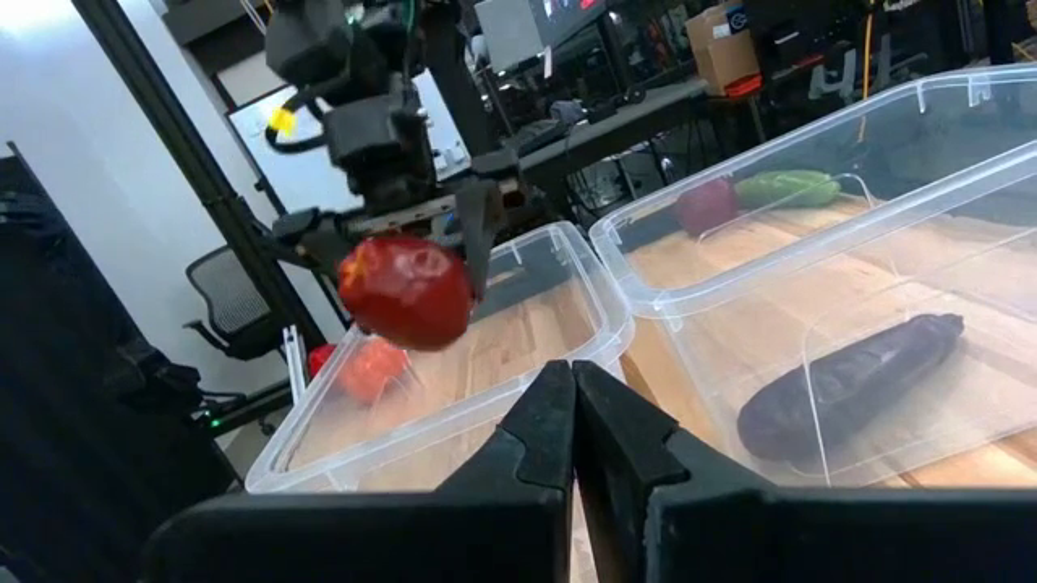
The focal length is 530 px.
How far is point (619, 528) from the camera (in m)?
0.071
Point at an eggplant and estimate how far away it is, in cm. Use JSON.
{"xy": [866, 374], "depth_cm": 23.4}
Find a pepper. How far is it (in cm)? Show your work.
Position in the image: (405, 289)
Edge pixels: (338, 274), (471, 307)
Span in pixels = √((471 - 338)² + (307 - 274)²) = 137 px
Real span ≈ 8.6 cm
Depth = focal length × real span / span in pixels = 530 × 8.6 / 137 = 33.3 cm
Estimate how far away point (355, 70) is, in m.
0.357
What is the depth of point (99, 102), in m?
2.752
